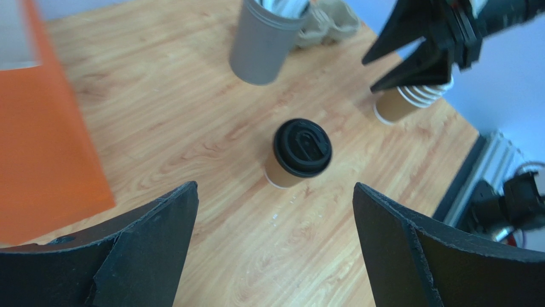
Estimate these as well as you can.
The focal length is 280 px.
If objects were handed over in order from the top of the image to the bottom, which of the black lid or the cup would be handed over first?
the cup

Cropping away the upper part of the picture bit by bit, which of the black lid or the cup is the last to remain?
the black lid

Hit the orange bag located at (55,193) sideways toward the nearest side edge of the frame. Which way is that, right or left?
left

